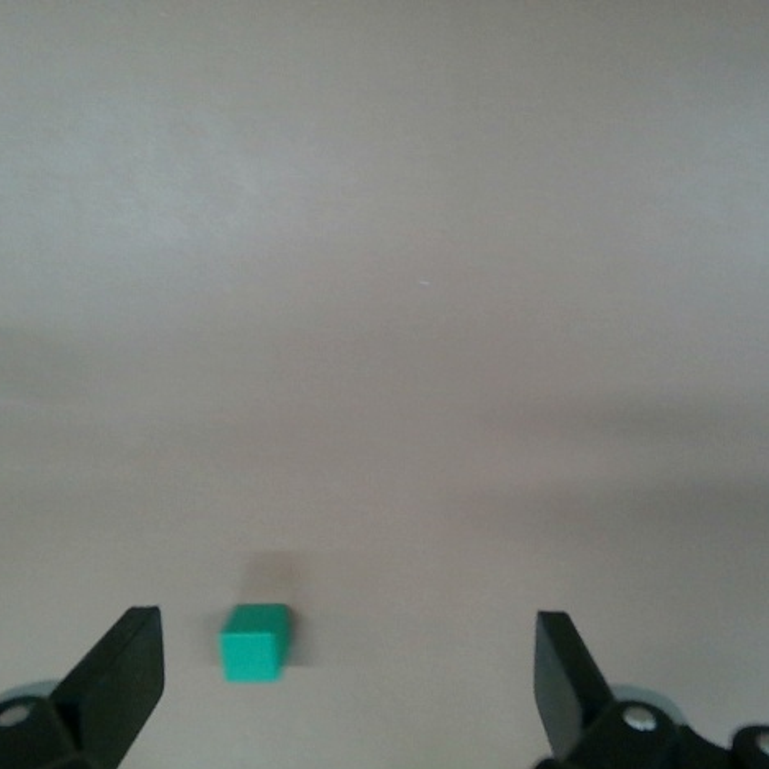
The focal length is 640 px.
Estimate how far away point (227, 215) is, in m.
0.521
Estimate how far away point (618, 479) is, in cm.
55.3
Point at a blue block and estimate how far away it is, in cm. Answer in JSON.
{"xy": [256, 632], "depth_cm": 54.6}
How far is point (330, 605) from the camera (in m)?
0.590
